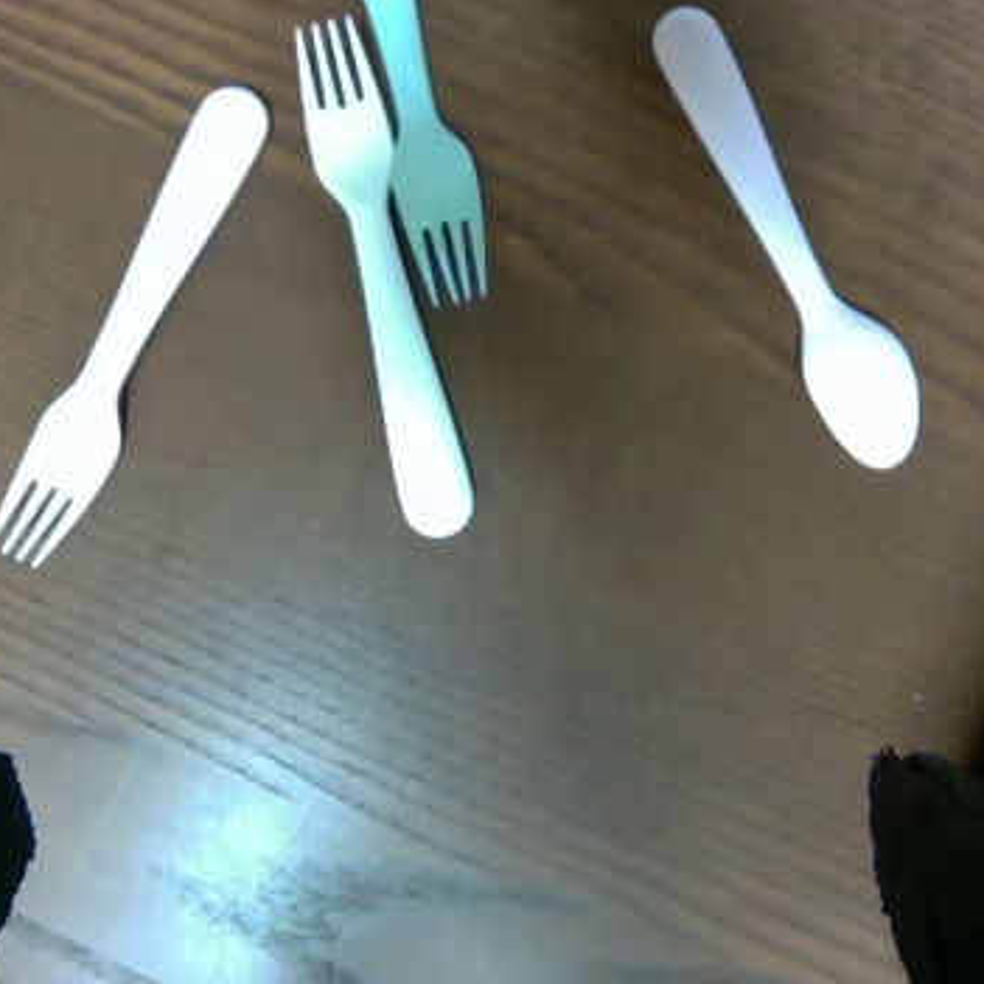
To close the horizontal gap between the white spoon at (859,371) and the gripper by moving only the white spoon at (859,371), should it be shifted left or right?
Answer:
left
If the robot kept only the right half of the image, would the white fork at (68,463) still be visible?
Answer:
no
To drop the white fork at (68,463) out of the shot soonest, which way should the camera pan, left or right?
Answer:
right
